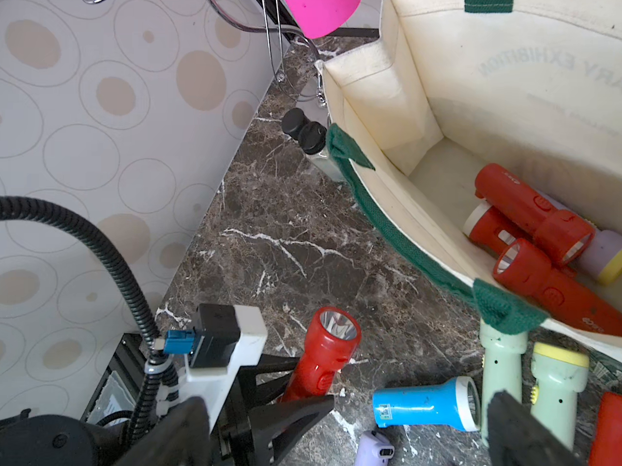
The depth of the blue flashlight at <447, 403> is 33.5 centimeters.
From the wrist cam's viewpoint, getting the tool on the lilac flashlight at <372, 454> means going down.
To line up with the red flashlight at <334, 333>, the gripper must shift left.
The distance between the lens and the red flashlight at <334, 333> is 26.9 centimeters.
The lilac flashlight at <372, 454> lies ahead of the gripper tips, along the gripper axis, by 15.7 centimeters.
I need to move sideways to line up with the blue flashlight at <447, 403>, and the move is 10.1 centimeters right.
In the left-right direction, the lilac flashlight at <372, 454> is displaced from the claw by 2.7 centimeters right.
